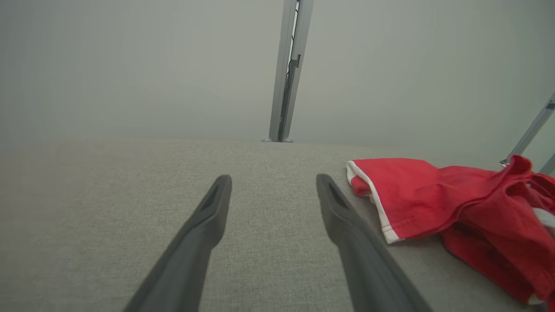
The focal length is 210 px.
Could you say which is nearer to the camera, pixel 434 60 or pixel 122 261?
pixel 122 261

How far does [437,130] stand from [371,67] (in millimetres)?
372

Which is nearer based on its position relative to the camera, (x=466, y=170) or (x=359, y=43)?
(x=466, y=170)

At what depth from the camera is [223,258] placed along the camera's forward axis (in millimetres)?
186

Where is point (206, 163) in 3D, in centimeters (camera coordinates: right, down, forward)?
(-10.8, 0.0, 31.5)

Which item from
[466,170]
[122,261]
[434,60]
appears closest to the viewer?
[122,261]

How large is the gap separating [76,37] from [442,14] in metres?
0.95

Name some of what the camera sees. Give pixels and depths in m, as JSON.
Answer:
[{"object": "garment", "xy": [425, 194], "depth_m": 0.213}]

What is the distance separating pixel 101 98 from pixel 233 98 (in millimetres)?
359

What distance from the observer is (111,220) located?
204 mm

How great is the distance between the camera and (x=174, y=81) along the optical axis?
0.58 m

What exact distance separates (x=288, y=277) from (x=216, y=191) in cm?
12.8

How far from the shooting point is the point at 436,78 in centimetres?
67.2

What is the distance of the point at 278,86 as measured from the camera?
0.63m

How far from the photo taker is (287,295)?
6.61 inches

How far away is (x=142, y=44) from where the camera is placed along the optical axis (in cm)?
51.9

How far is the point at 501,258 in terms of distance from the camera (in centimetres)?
19.0

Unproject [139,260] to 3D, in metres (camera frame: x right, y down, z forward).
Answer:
(-0.117, 0.081, 0.175)
